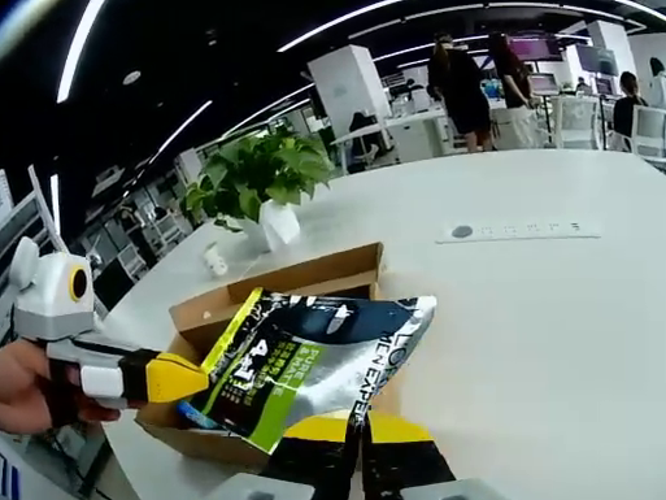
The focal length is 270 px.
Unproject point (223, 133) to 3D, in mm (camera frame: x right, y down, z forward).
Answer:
(-2607, -2825, 5771)

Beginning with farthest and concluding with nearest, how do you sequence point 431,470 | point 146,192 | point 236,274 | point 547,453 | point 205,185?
point 146,192 → point 236,274 → point 205,185 → point 547,453 → point 431,470

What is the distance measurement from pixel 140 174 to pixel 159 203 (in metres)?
0.86

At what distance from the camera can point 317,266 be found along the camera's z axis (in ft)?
1.44

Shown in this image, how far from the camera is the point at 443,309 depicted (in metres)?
0.31

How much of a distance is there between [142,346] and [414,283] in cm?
69.0

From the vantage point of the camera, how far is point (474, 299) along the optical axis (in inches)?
12.01

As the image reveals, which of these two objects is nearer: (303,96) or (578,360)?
(578,360)

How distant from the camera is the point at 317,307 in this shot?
0.19 metres

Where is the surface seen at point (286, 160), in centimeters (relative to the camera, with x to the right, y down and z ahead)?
(-10.2, -19.5, 56.8)

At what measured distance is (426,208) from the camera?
58.4 centimetres

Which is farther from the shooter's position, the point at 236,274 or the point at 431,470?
the point at 236,274

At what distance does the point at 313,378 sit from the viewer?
0.14 metres

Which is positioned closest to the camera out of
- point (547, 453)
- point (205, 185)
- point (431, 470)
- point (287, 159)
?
point (431, 470)

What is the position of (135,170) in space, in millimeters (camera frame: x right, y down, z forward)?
(-4467, -1927, 4870)

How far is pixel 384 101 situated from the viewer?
16.564 ft

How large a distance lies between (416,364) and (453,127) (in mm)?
2964

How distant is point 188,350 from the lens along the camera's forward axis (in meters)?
0.34

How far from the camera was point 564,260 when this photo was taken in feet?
0.94

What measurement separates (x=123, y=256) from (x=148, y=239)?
67.4 cm

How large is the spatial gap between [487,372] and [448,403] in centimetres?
5.0

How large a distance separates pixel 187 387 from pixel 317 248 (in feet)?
1.54

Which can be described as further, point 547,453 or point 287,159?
point 287,159
